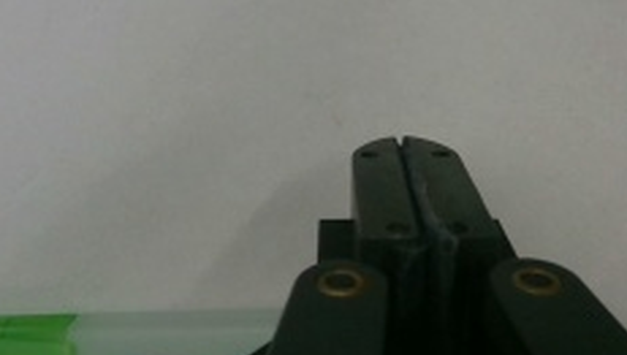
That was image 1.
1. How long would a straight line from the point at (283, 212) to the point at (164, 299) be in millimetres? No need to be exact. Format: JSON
{"result_mm": 33}
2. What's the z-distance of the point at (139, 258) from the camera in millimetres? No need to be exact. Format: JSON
{"result_mm": 142}
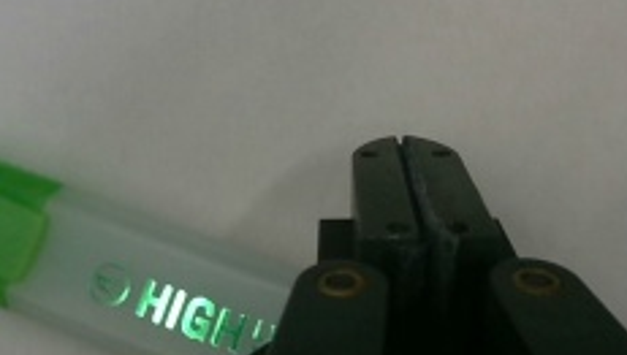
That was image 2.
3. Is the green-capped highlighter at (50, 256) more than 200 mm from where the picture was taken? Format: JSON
{"result": false}
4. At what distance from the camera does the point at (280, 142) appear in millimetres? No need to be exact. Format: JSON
{"result_mm": 135}
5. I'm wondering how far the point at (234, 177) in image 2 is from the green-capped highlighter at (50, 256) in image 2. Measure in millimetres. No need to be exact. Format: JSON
{"result_mm": 43}
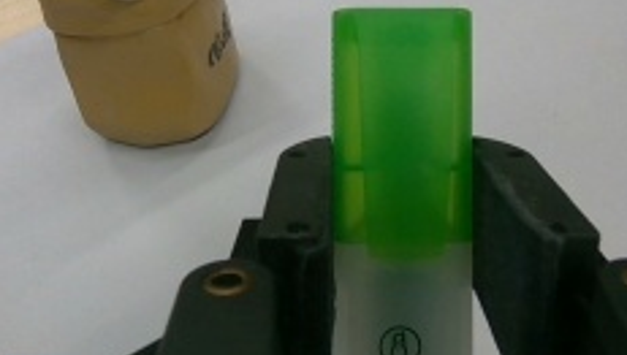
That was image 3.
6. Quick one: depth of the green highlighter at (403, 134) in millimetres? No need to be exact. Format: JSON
{"result_mm": 89}
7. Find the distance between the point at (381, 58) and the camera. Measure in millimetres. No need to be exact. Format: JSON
{"result_mm": 88}
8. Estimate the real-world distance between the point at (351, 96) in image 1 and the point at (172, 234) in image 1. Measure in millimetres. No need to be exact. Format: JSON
{"result_mm": 56}
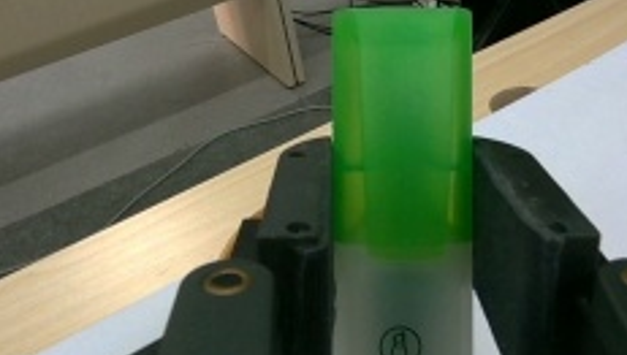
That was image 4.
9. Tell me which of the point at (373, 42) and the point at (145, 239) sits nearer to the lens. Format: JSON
{"result": "point at (373, 42)"}
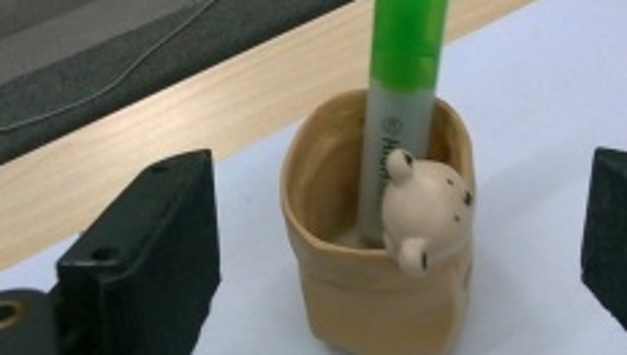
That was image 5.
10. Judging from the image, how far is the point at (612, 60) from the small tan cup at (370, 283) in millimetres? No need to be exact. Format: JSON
{"result_mm": 231}
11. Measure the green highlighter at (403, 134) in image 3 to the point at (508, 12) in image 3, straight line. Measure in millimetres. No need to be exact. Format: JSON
{"result_mm": 271}
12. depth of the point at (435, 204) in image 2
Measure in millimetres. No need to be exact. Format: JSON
{"result_mm": 85}
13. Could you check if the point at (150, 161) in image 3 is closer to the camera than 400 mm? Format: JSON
{"result": true}
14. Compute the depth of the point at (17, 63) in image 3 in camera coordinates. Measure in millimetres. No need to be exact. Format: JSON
{"result_mm": 329}
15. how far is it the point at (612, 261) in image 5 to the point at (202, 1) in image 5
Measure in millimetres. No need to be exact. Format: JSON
{"result_mm": 1626}
